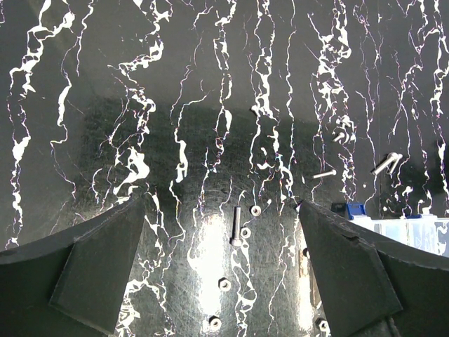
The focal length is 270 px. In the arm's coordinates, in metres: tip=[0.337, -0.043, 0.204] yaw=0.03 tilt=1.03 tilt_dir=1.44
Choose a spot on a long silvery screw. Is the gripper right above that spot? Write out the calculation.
Long silvery screw: pixel (236, 241)
Where the gripper would land: (182, 208)
Offset right in the picture ~ 0.066 m
Offset up in the picture ~ -0.040 m
Picture right, in the arm's axes = (cos(yaw), sin(yaw)) = (cos(0.03), sin(0.03)) = (1.000, 0.030)
Picture up, in the arm's axes = (-sin(yaw), cos(yaw)) = (-0.030, 1.000)
Move = offset right * picture right + offset up * picture up = 0.066 * (1.000, 0.030) + (-0.040) * (-0.030, 1.000) = (0.067, -0.038) m
New position = tip + move = (0.337, -0.043) + (0.067, -0.038) = (0.404, -0.081) m
Distance to move = sqrt(0.067**2 + (-0.038)**2) = 0.077 m
Lined up (within 0.02 m)? 0.077 >= 0.02, so no
